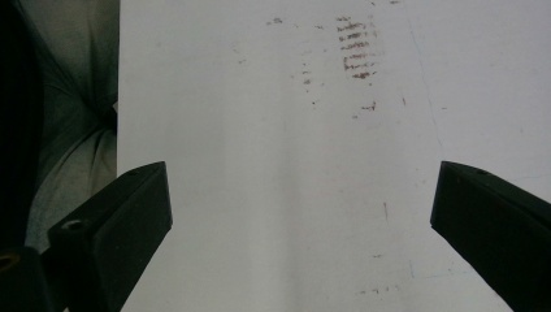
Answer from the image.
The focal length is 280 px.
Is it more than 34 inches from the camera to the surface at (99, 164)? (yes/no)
no
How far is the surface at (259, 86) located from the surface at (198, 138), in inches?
about 3 inches
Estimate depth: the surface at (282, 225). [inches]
about 10 inches
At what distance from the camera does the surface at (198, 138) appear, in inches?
about 10 inches
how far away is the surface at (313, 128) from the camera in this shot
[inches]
about 10 inches
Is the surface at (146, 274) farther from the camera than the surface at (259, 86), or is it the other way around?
the surface at (259, 86)
